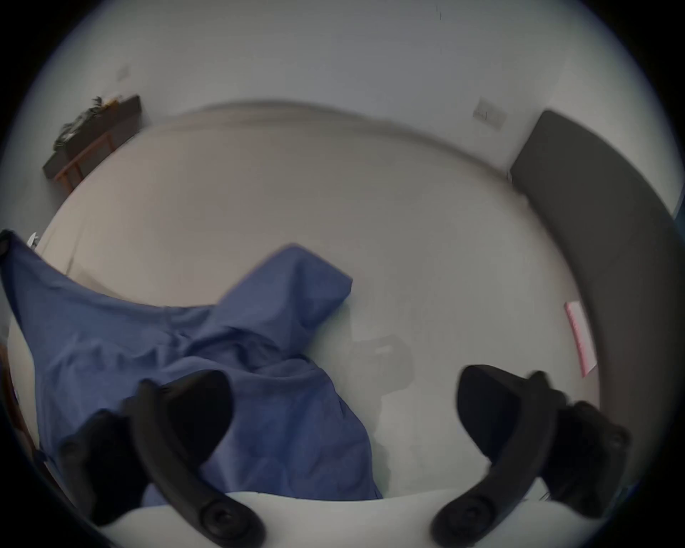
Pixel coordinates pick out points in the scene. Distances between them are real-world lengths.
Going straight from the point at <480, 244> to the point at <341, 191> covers 0.28 meters.
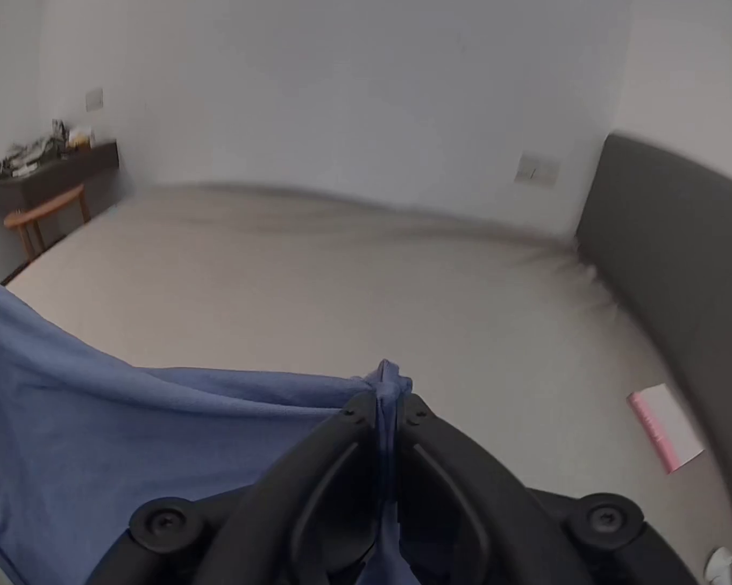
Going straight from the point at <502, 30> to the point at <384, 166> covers 0.70 meters.
